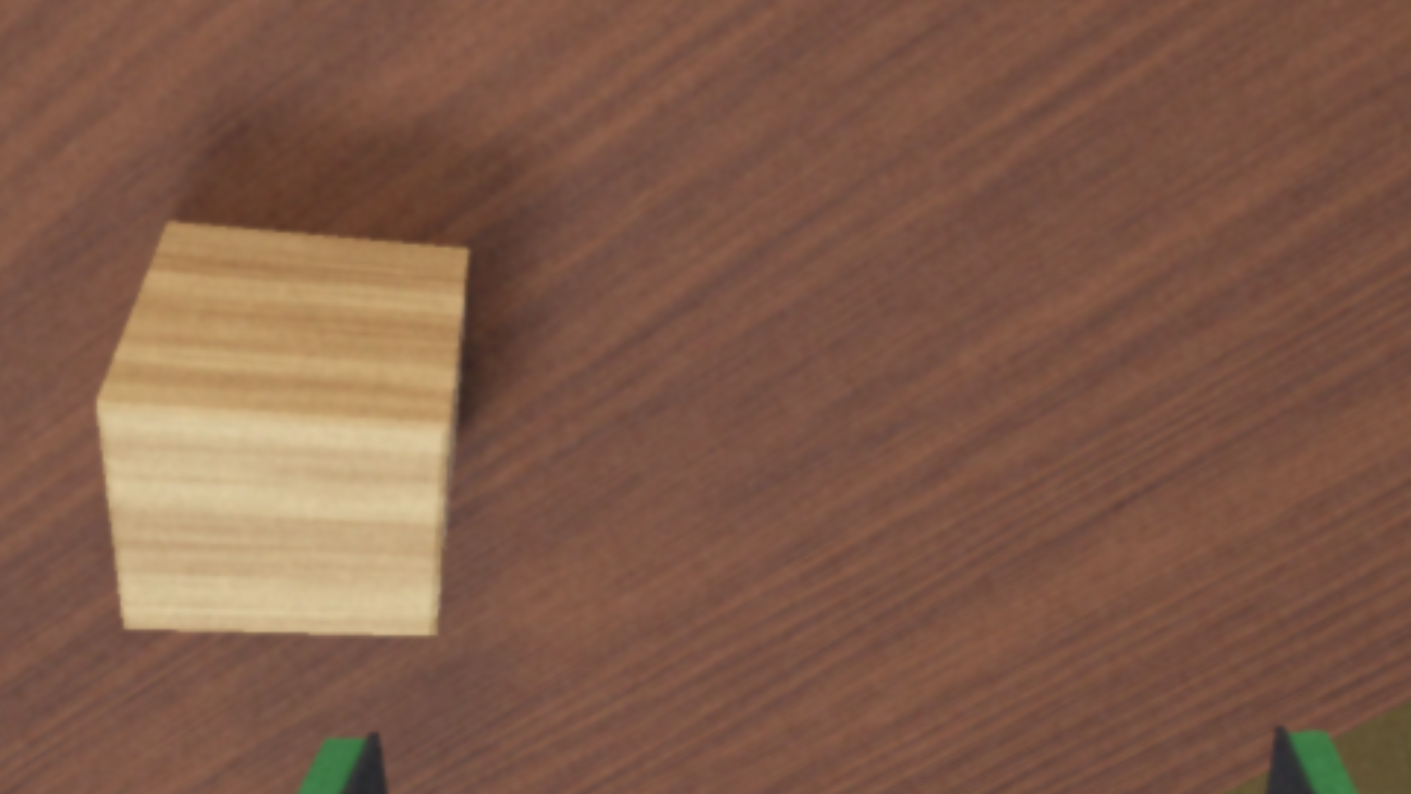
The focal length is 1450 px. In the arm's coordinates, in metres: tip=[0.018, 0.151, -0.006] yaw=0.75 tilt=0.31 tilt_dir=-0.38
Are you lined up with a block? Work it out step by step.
Block: at (283, 433)
Going straight down, the gripper lands at: (746, 225)
Gap right in the image ~ -0.052 m
Gap up in the image ~ 0.001 m
Image right, in the arm's axes = (cos(yaw), sin(yaw)) = (cos(0.75), sin(0.75)) = (0.732, 0.682)
Image up, in the arm's axes = (-sin(yaw), cos(yaw)) = (-0.682, 0.732)
Move = gap right * image right + gap up * image up = -0.052 * (0.732, 0.682) + 0.001 * (-0.682, 0.732) = (-0.039, -0.035) m
Goal = tip + move = (0.018, 0.151) + (-0.039, -0.035) = (-0.021, 0.116) m
Length of the move = sqrt((-0.039)**2 + (-0.035)**2) = 0.052 m
Lined up (within 0.02 m)? 0.052 >= 0.02, so no
